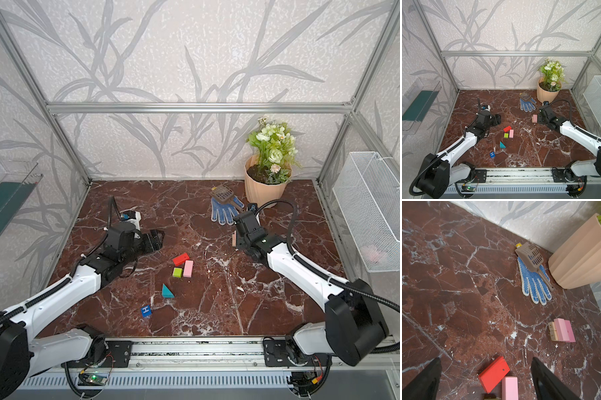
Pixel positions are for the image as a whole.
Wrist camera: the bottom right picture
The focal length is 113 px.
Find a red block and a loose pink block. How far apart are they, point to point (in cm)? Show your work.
Red block: pixel (494, 373), depth ≈ 21.5 cm
Loose pink block: pixel (509, 388), depth ≈ 21.8 cm
Offset in the image plane ≈ 4.1 cm
Depth offset = 21.8 − 21.5 = 0.3 cm
Straight-line distance = √(offset in the image plane² + depth offset²) = √(4.1² + 0.3²) = 4.1 cm
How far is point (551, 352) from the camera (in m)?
0.32
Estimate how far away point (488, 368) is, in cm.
21.7
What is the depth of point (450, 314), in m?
0.23
